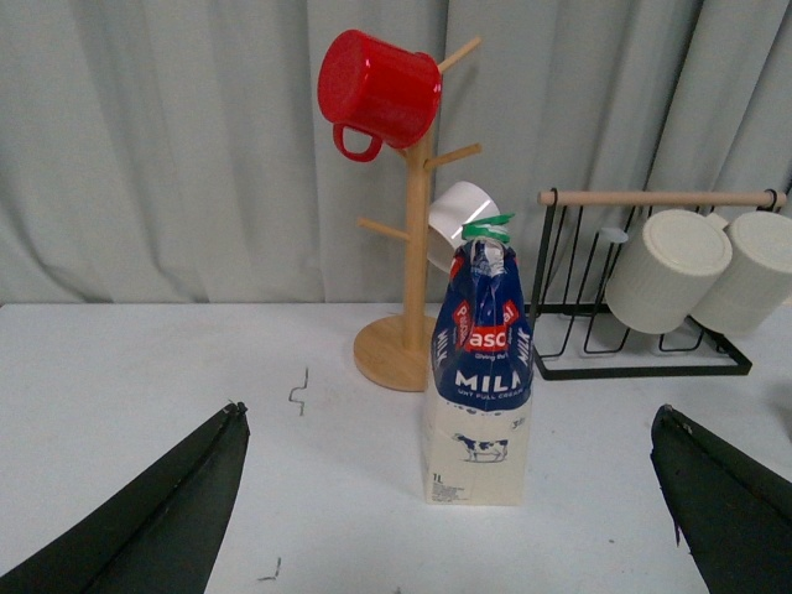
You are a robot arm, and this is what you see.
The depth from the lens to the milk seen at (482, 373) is 30.1 centimeters.
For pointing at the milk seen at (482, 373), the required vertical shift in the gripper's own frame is down.
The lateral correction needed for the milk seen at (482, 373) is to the right.
